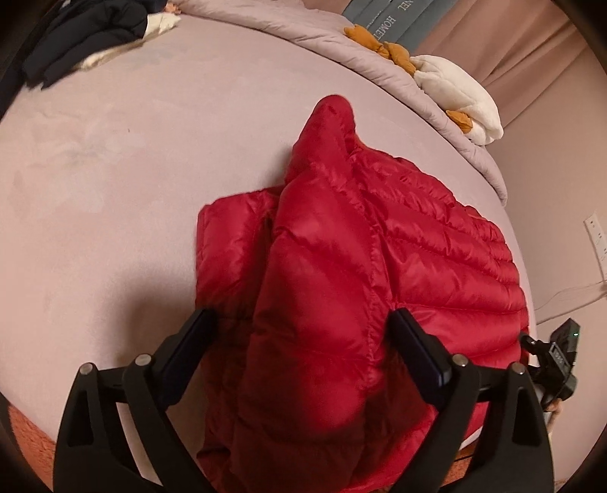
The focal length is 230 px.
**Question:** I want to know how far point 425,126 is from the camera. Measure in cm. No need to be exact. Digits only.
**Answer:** 56

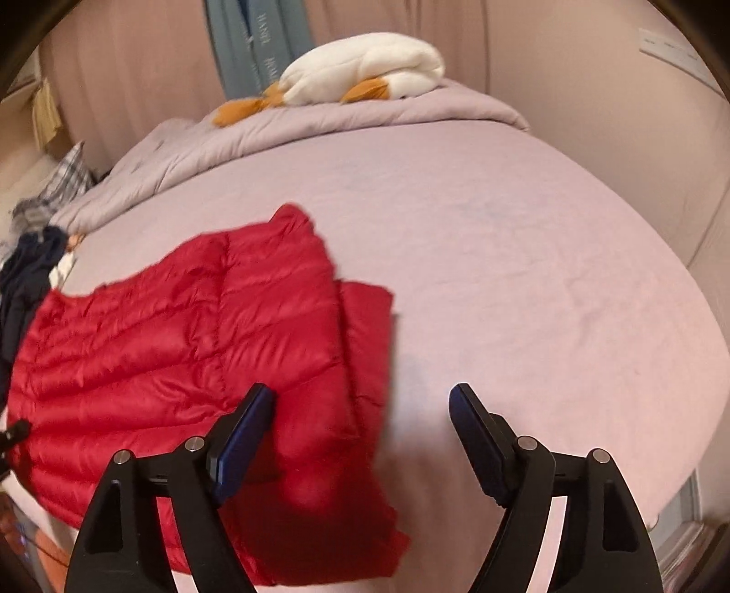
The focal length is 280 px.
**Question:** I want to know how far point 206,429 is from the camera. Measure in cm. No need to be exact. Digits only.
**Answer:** 11

